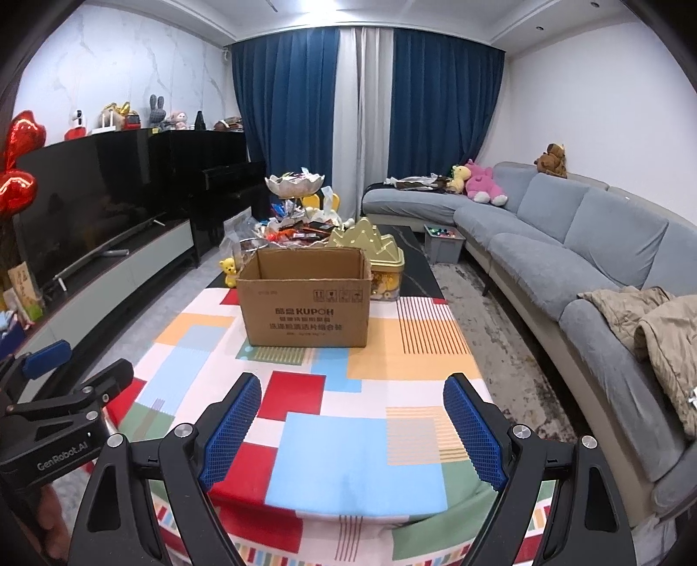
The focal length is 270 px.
[request] Not the pixel distance, the real one: how far is the spot at x=428, y=234 from the grey sofa seen at x=566, y=244? Roughly is fine.
[reply] About 3 feet.
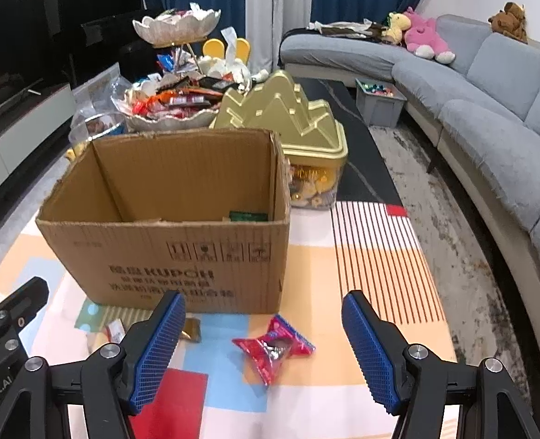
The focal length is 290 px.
[request] Not the pixel distance, the real one: how far is the shiny pink foil packet seen at x=274, y=348 from the gleaming gold plastic lid seen at x=283, y=116? Roughly is fine.
[reply] About 1 foot.
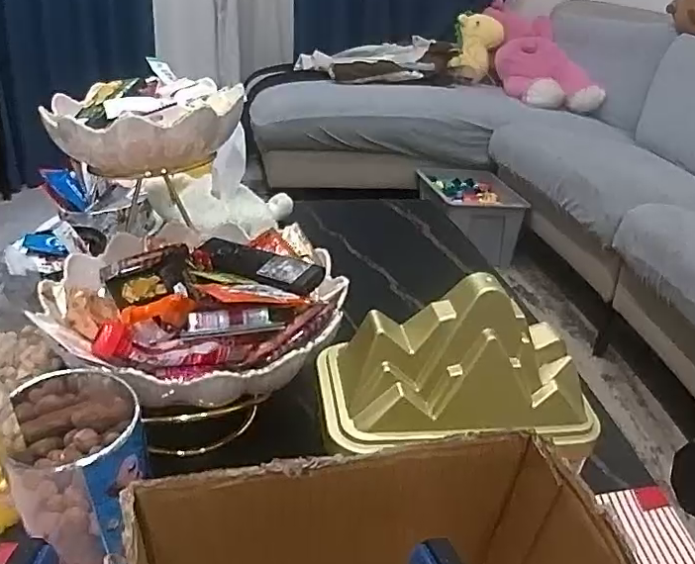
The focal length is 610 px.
[request] Not the pixel distance, the real one: how far is the table seen at x=398, y=233 from the small bowl seen at x=141, y=123? Roughly is fine.
[reply] About 2 feet.
